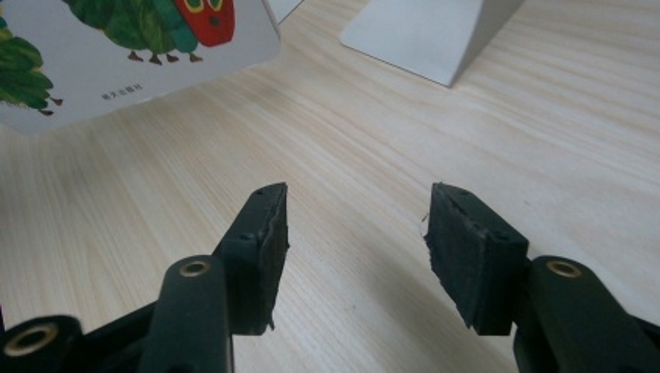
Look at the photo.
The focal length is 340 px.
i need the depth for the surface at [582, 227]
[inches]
4.9
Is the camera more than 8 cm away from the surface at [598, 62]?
yes
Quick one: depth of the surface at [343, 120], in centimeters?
18.4
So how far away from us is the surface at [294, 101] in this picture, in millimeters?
203
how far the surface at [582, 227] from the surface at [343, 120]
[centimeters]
11.7
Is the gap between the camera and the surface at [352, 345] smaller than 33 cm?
yes
